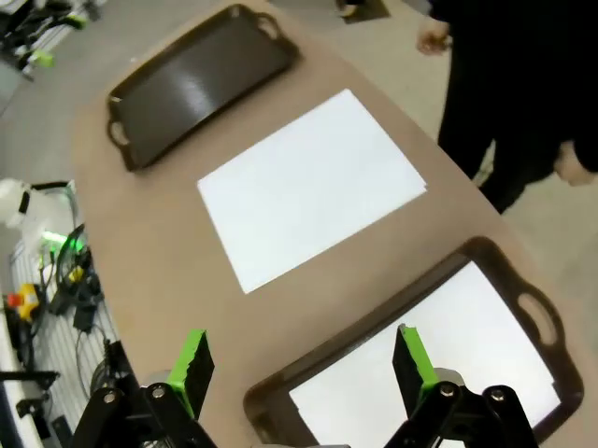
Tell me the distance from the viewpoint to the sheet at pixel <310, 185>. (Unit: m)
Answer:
0.495m
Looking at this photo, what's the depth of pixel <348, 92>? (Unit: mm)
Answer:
528mm
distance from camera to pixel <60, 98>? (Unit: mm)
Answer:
2381mm
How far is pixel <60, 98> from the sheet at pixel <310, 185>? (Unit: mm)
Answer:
3181mm
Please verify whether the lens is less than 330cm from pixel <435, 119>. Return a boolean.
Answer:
true
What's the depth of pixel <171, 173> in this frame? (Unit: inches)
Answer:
22.3in
